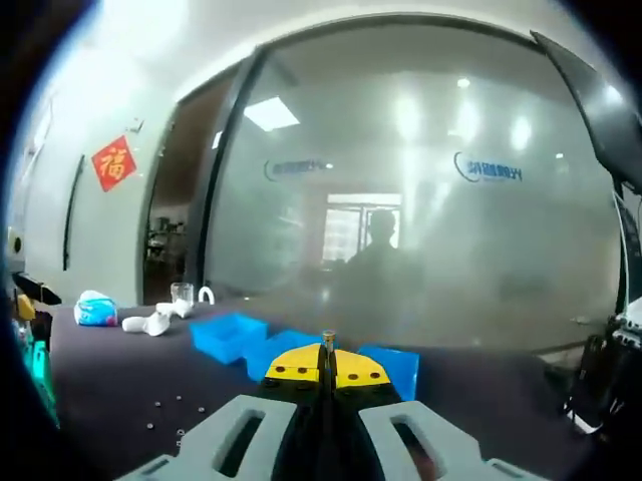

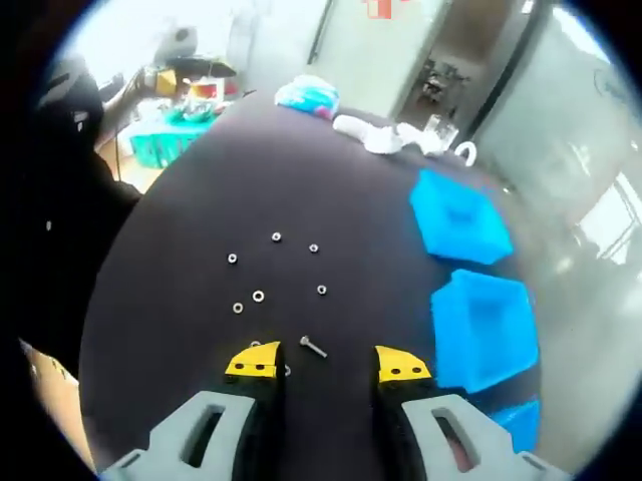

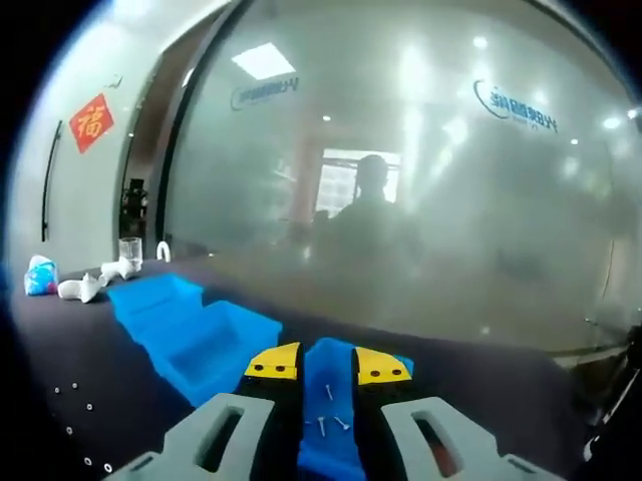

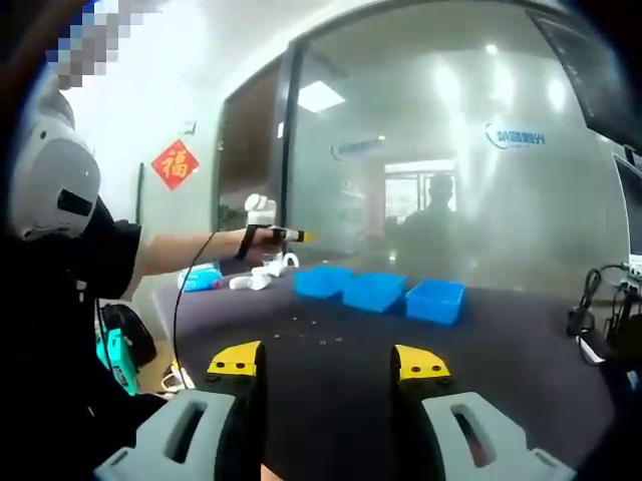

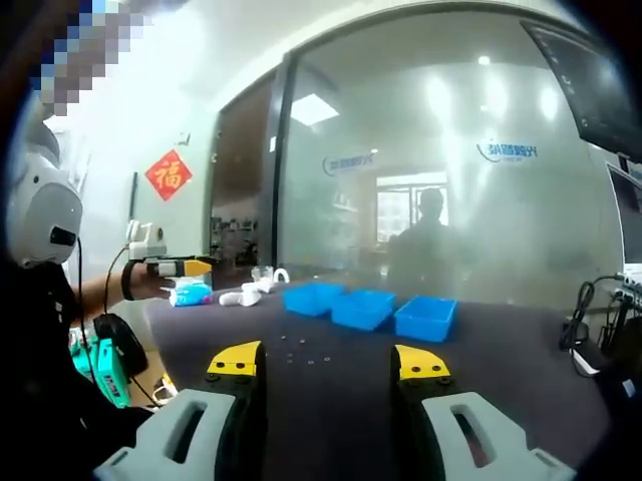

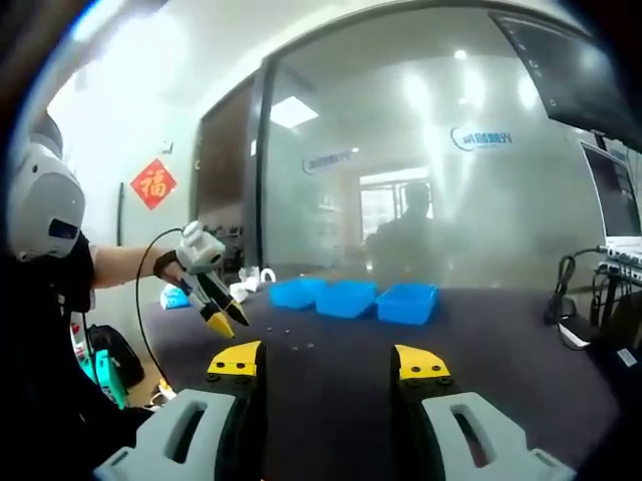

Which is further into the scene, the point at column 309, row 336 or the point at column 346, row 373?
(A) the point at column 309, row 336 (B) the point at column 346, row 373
A

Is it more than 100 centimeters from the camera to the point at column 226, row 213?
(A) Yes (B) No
A

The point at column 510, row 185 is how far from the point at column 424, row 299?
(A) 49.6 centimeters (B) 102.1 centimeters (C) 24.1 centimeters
A

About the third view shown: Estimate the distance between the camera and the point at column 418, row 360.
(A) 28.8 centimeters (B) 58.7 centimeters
A

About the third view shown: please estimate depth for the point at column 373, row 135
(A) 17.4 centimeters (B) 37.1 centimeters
B

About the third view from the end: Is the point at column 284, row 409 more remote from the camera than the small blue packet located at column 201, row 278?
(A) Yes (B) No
B

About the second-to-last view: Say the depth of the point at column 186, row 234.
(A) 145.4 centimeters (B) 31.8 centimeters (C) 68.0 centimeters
A

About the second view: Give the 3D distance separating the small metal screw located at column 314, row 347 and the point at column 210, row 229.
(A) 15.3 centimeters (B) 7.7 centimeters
A

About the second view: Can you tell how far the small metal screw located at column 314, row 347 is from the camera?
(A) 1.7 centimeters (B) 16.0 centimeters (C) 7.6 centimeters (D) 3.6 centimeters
B

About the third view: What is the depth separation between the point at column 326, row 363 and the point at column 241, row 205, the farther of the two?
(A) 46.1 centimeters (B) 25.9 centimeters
B

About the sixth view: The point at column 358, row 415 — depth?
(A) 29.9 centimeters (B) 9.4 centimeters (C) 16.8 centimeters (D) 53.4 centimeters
C

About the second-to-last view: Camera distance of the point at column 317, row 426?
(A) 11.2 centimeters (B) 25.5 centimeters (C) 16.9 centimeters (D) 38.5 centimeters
C

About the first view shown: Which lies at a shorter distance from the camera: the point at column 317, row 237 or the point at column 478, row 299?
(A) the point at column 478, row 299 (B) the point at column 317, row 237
A

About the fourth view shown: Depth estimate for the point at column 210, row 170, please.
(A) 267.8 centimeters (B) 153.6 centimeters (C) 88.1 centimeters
B

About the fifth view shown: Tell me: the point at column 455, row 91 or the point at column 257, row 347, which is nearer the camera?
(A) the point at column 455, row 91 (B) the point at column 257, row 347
B

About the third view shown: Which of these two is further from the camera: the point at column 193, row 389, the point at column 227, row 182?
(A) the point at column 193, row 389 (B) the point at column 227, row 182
B

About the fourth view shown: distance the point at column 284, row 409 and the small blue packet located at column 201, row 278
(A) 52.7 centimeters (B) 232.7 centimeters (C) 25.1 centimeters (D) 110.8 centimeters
A

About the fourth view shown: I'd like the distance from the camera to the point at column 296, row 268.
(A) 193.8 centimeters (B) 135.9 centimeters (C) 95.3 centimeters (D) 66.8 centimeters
C

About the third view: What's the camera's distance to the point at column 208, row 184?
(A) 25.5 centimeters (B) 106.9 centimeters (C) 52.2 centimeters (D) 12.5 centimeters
C

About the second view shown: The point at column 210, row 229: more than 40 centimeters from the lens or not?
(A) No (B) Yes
A

